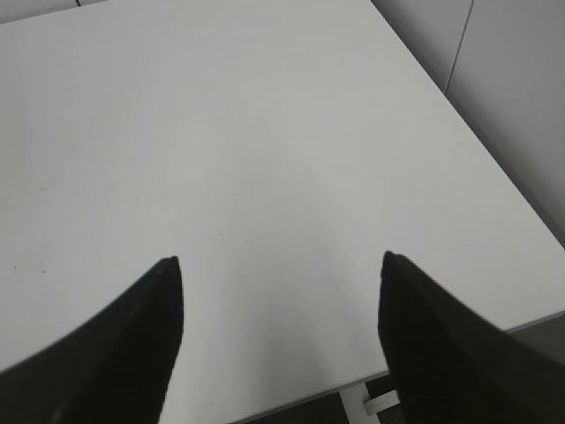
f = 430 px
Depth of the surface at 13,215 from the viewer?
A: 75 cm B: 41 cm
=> B
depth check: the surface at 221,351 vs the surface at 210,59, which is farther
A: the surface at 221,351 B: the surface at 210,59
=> B
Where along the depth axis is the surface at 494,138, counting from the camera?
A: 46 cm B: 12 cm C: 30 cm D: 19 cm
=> A
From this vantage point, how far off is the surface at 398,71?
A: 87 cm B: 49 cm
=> B
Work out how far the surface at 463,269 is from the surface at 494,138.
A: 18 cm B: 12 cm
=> A
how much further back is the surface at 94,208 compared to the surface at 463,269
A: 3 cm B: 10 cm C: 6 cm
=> C
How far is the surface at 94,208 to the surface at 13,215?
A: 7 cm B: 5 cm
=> A
